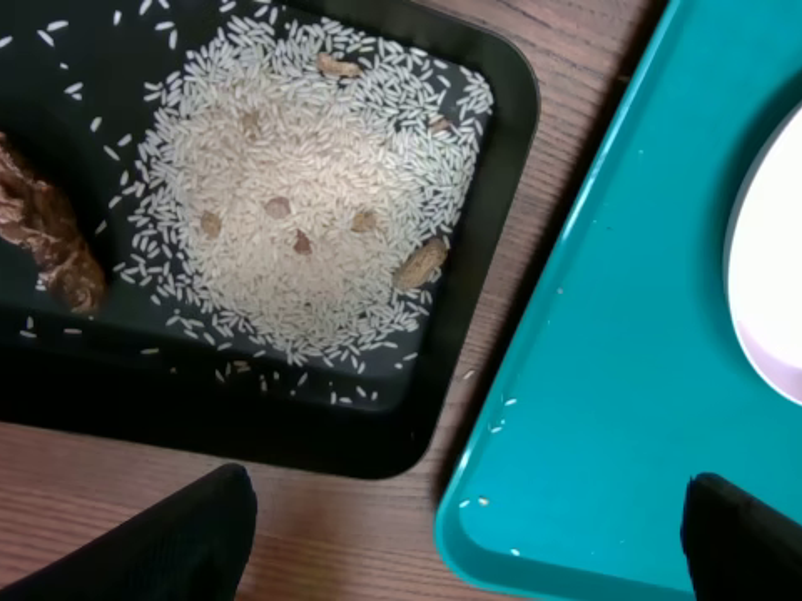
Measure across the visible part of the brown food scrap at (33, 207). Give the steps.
Actual size: about 2.5 cm
Endpoints: (6, 239), (53, 185)
Size in the image = sqrt((53 - 6)^2 + (239 - 185)^2) = 72 px
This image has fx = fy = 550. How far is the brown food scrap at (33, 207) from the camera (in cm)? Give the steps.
Depth = focal length * actual size / size in the image = 550 * 2.5 / 72 = 19.1 cm
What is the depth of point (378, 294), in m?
0.247
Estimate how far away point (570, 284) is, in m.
0.259
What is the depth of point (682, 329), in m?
0.277
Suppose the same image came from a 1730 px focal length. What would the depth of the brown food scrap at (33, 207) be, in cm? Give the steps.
Depth = focal length * actual size / size in the image = 1730 * 2.5 / 72 = 60.1 cm
